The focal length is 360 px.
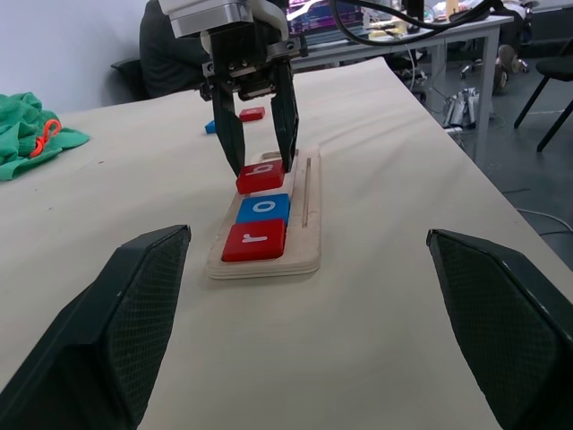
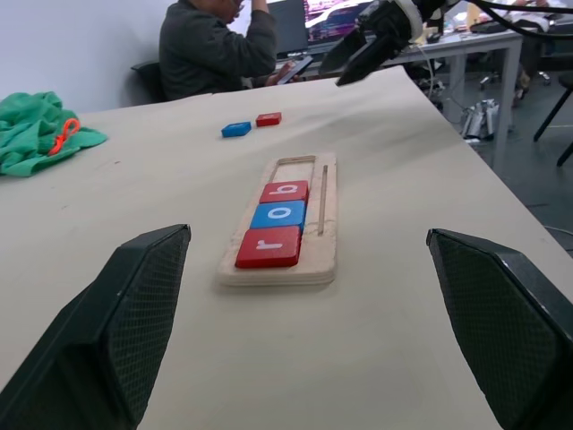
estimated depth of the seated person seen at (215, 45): 96.3 cm.
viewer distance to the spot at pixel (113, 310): 6.1 cm.
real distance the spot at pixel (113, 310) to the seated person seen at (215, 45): 103.8 cm.
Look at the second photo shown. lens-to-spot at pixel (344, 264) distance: 18.8 cm.
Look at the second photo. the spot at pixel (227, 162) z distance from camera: 35.6 cm.
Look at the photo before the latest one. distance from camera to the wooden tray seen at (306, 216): 21.2 cm.
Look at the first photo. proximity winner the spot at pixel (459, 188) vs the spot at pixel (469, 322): The spot at pixel (469, 322).
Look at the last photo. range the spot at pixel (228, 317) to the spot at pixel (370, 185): 15.1 cm.
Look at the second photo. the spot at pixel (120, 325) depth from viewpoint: 6.1 cm.
